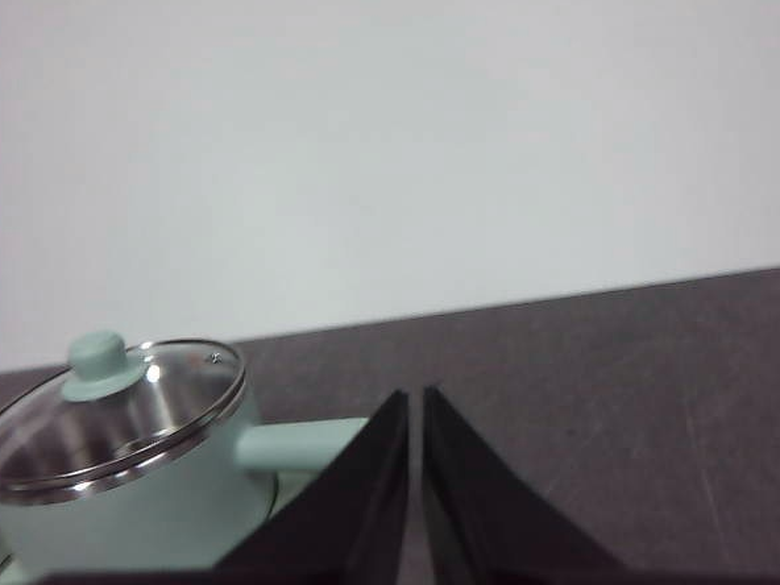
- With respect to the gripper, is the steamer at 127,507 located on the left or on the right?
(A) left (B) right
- (A)
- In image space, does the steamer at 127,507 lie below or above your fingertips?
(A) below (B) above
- (A)
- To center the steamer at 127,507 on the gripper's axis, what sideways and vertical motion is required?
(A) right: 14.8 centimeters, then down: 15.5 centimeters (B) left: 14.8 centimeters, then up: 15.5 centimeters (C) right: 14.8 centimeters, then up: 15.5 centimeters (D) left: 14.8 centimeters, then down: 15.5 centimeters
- (D)
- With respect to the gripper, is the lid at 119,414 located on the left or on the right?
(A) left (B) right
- (A)
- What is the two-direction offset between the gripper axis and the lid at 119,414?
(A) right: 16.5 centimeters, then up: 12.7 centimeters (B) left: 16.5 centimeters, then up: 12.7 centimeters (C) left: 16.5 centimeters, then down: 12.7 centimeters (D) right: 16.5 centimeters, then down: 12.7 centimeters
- (C)
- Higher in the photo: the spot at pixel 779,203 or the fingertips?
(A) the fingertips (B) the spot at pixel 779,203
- (B)
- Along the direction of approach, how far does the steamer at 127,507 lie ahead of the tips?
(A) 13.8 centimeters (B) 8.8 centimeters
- (A)
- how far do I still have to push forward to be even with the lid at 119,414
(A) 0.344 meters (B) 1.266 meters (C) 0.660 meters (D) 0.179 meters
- (D)
